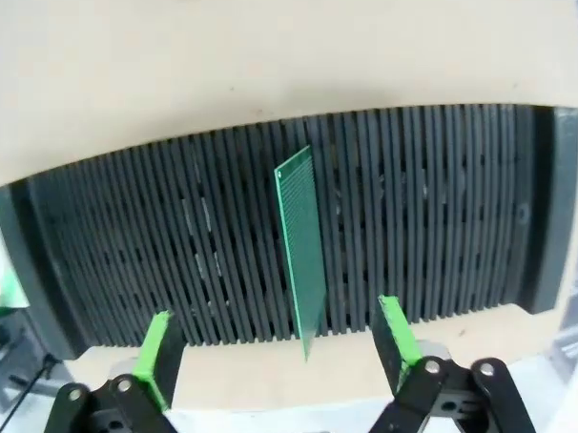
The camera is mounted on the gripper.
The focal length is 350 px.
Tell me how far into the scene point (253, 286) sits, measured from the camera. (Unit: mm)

Depth: 259 mm.

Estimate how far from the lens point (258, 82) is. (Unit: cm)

That's 23.0 cm.

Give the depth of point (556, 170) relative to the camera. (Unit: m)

Somewhere near 0.197 m.

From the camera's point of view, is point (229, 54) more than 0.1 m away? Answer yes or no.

Yes.

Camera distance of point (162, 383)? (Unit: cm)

Depth: 10.1 cm.

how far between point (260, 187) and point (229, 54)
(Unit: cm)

9.8 cm or so.

